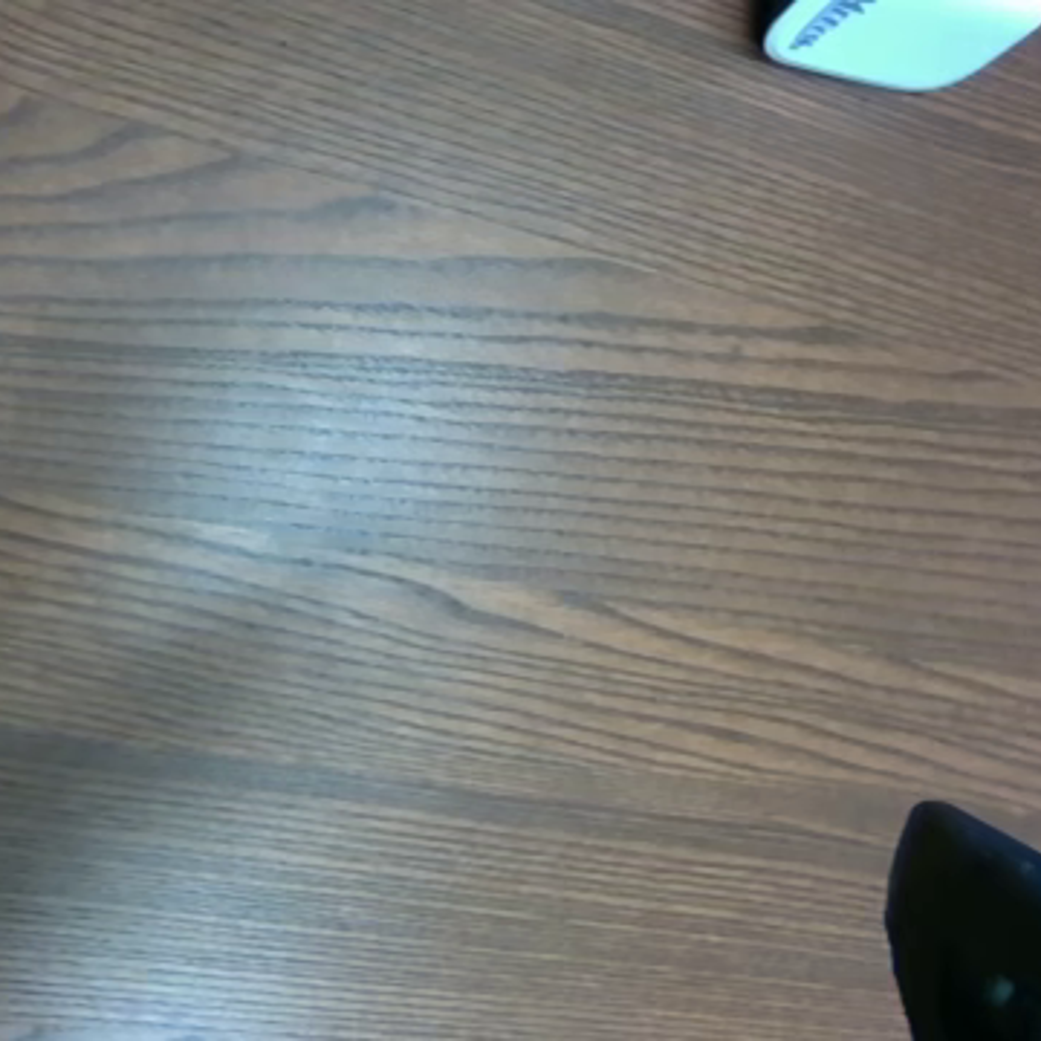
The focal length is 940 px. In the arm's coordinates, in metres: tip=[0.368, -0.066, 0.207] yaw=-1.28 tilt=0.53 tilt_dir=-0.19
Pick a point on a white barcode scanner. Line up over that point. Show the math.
White barcode scanner: at (903, 44)
Spot straight below the gripper: (203, 630)
Error right in the picture ~ 0.237 m
Error up in the picture ~ 0.207 m
Picture right, in the arm's axes = (cos(yaw), sin(yaw)) = (cos(-1.28), sin(-1.28)) = (0.287, -0.958)
Picture up, in the arm's axes = (-sin(yaw), cos(yaw)) = (0.958, 0.287)
Move = error right * picture right + error up * picture up = 0.237 * (0.287, -0.958) + 0.207 * (0.958, 0.287) = (0.266, -0.168) m
Goal = tip + move = (0.368, -0.066) + (0.266, -0.168) = (0.634, -0.234) m
Distance to move = sqrt(0.266**2 + (-0.168)**2) = 0.315 m
Lined up before moving (within 0.02 m)? 0.315 >= 0.02, so no
